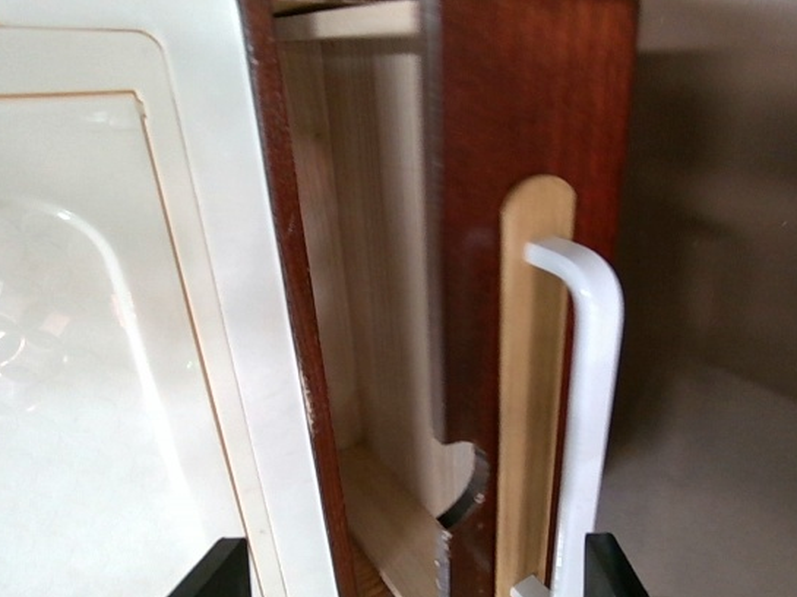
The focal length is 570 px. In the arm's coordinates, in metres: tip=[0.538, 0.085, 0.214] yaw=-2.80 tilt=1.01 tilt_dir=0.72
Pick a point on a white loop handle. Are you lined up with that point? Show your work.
White loop handle: at (582, 430)
Where the gripper would land if lowered vertically: (580, 433)
Error right in the image ≈ 0.001 m
Error up in the image ≈ 0.002 m
Image right, in the arm's axes = (cos(yaw), sin(yaw)) = (cos(-2.80), sin(-2.80)) = (-0.942, -0.335)
Image up, in the arm's axes = (-sin(yaw), cos(yaw)) = (0.335, -0.942)
Move = error right · image right + error up · image up = 0.001 · (-0.942, -0.335) + 0.002 · (0.335, -0.942) = (0.000, -0.002) m
Target = tip + move = (0.538, 0.085) + (0.000, -0.002) = (0.538, 0.083) m
Distance to move = √(0.000² + (-0.002)²) = 0.002 m
Lined up (within 0.02 m)? 0.002 < 0.02, so yes
